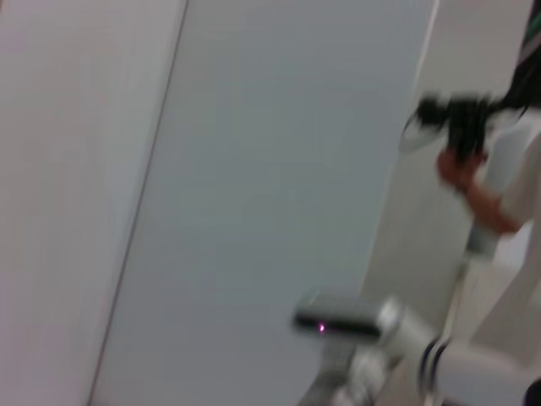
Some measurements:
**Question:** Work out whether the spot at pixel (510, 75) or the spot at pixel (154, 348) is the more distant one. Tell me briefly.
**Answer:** the spot at pixel (510, 75)

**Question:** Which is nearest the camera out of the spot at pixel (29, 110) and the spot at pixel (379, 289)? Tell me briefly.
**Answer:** That's the spot at pixel (29, 110).

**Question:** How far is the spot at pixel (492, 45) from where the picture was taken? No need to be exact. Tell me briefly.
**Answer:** Estimated at 164 centimetres.

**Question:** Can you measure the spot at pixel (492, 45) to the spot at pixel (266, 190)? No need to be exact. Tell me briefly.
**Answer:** roughly 119 centimetres

